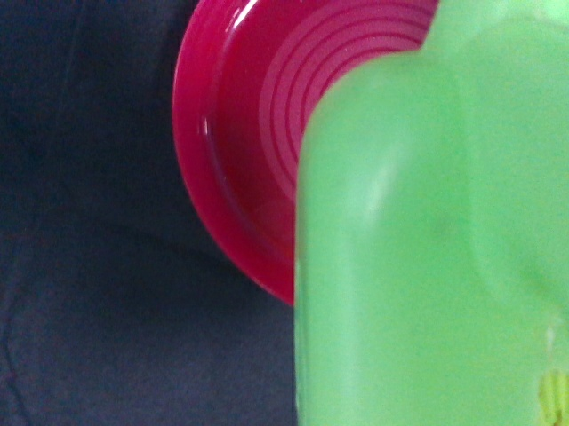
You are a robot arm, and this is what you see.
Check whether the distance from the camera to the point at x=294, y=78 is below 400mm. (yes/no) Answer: Yes.
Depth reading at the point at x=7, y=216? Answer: 255mm, roughly.
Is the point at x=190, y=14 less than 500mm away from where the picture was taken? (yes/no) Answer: Yes.
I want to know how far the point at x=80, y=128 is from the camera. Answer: Depth: 254mm.
